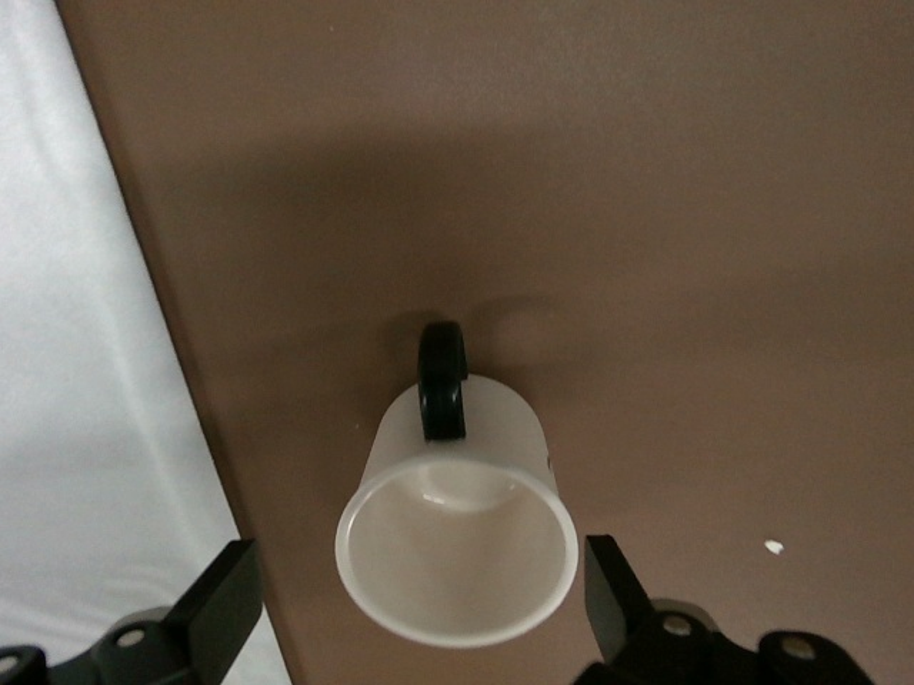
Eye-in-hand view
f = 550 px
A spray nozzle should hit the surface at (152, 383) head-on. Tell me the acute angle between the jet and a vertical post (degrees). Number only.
0

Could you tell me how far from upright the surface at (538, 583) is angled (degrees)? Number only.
1

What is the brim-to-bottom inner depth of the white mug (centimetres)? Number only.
7.9

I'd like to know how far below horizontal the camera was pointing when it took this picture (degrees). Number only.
69

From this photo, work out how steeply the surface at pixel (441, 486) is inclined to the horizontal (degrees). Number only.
4

